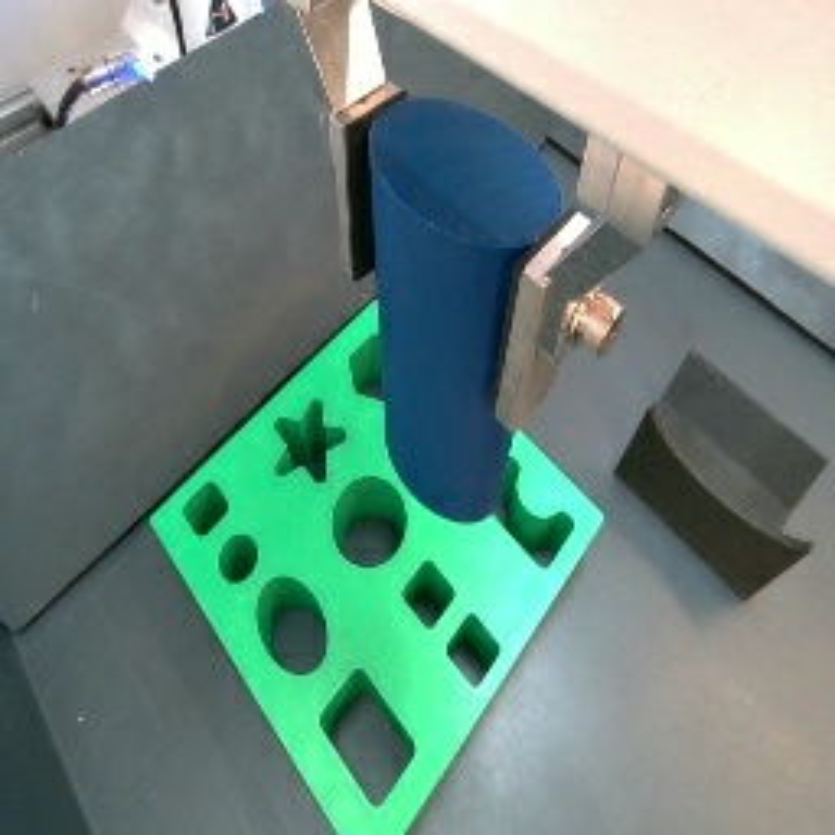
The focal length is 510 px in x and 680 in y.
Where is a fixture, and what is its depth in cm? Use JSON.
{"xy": [719, 468], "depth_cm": 43.1}
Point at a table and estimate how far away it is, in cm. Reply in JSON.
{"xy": [699, 689], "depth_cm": 36.4}
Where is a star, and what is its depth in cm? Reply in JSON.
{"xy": [311, 448], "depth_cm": 42.2}
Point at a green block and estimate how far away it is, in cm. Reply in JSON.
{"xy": [291, 611], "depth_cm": 38.0}
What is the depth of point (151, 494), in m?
0.410
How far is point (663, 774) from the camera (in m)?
0.342
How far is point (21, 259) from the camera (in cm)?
35.2
